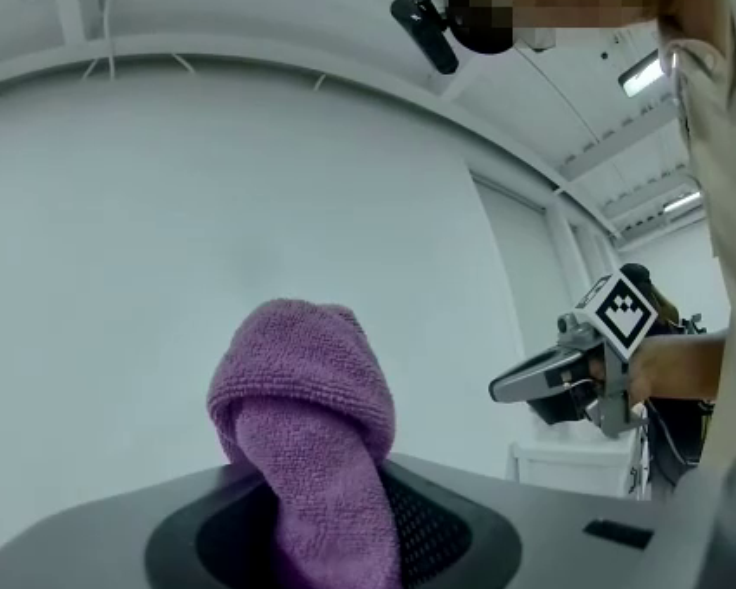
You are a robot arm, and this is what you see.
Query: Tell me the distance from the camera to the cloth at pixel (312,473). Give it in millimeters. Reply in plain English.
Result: The camera is 71 mm from the cloth at pixel (312,473).
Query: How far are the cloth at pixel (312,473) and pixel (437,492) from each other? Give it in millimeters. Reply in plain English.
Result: About 40 mm apart.
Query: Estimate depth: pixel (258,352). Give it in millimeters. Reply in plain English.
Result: Somewhere near 83 mm.
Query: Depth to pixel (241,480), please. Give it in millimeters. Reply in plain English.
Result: 68 mm from the camera.
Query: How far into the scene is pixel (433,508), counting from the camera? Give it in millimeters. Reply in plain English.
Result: 63 mm from the camera.
